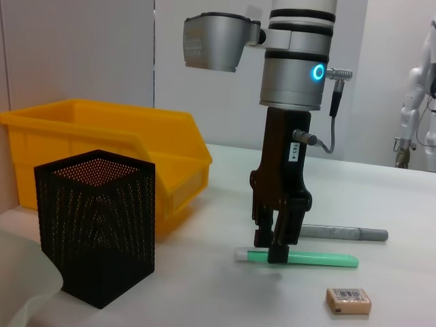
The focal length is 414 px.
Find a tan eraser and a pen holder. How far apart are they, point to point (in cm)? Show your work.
Tan eraser: at (349, 300), depth ≈ 35.4 cm
Pen holder: at (96, 236), depth ≈ 32.4 cm
Difference across the image ≈ 21.4 cm
Depth difference = 35.4 - 32.4 = 3.0 cm
Total distance = sqrt(difference across the image^2 + depth difference^2) = sqrt(21.4^2 + 3.0^2) = 21.6 cm
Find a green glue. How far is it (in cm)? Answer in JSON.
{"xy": [313, 259], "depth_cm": 42.3}
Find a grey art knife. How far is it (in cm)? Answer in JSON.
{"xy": [343, 234], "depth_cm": 48.4}
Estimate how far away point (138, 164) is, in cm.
37.5
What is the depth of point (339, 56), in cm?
78.0
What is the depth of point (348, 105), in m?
0.799
